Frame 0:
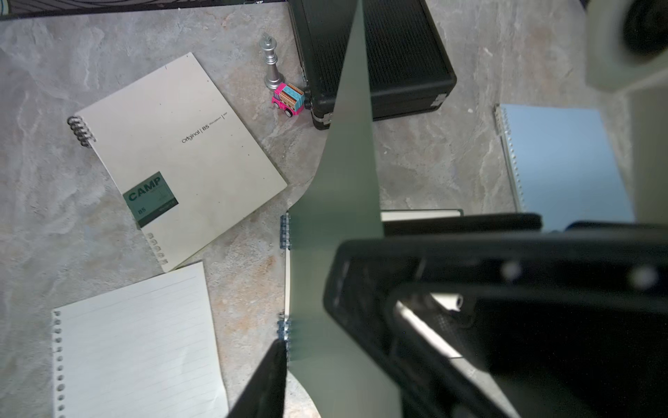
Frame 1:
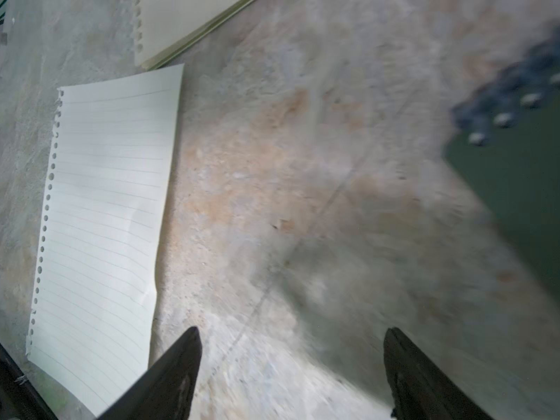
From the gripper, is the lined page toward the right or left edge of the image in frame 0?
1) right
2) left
2)
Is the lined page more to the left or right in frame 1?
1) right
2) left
2)
